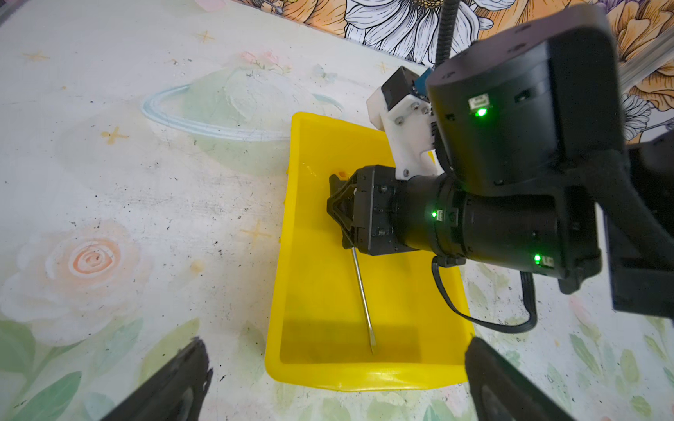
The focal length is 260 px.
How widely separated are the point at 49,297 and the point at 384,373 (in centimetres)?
26.7

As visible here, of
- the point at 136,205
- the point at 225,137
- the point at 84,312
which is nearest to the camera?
the point at 84,312

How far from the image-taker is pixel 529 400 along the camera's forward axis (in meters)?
0.067

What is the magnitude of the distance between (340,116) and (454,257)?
303 millimetres

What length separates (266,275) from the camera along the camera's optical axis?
0.272m

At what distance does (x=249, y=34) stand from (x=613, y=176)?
0.509m

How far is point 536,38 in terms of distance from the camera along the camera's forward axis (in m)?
0.102

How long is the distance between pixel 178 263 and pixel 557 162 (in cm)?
29.2

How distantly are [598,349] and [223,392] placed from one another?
1.589 ft

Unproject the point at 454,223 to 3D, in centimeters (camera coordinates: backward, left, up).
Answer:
(-17.2, -7.7, -0.7)

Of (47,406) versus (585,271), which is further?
(47,406)

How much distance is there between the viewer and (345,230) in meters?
0.255

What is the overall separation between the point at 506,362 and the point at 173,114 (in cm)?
38.9

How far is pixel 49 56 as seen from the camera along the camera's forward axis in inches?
12.37

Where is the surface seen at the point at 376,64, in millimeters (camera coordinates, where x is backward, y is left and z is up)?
(-533, -81, 280)

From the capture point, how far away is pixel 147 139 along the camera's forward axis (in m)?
0.303

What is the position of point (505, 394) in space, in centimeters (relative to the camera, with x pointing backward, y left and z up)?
(-7.6, -4.8, -4.9)

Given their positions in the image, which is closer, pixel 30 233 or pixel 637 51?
pixel 30 233

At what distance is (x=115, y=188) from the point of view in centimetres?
26.6

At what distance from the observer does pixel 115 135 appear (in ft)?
0.962

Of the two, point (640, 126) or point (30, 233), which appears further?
point (640, 126)

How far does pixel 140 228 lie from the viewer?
0.841 feet

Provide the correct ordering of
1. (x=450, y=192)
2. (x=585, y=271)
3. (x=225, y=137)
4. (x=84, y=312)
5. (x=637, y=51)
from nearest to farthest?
(x=585, y=271), (x=450, y=192), (x=84, y=312), (x=225, y=137), (x=637, y=51)
